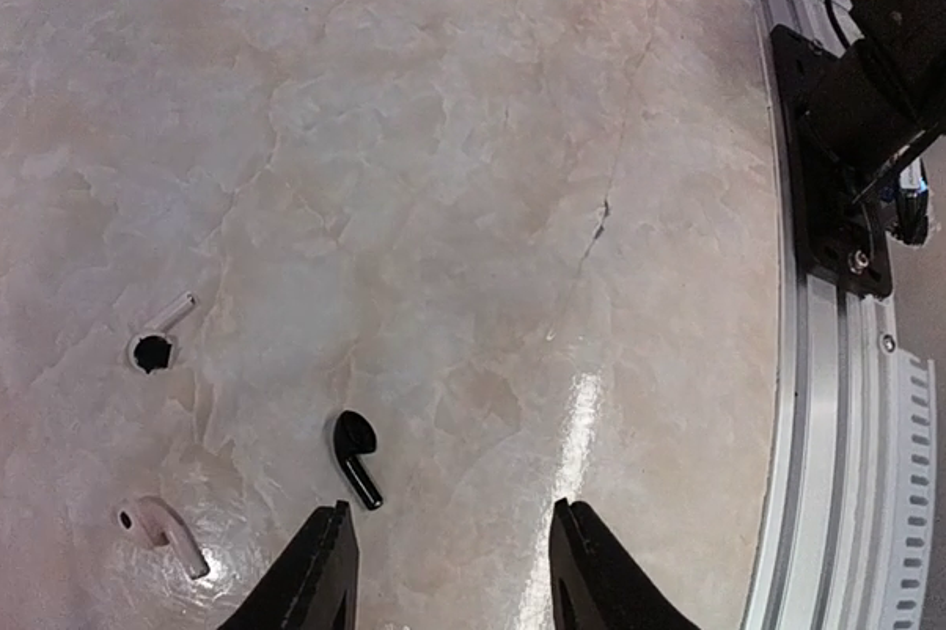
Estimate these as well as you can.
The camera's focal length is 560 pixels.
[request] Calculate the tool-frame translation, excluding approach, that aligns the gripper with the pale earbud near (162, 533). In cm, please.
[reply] left 9.2 and down 5.8
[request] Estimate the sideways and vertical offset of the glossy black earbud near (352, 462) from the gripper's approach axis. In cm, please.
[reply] left 3.0 and down 4.7
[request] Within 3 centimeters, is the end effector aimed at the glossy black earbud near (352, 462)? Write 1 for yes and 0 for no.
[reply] 0
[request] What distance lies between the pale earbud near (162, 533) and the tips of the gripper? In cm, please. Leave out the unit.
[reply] 11.3
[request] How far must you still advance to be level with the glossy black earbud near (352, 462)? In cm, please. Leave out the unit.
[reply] 5.9
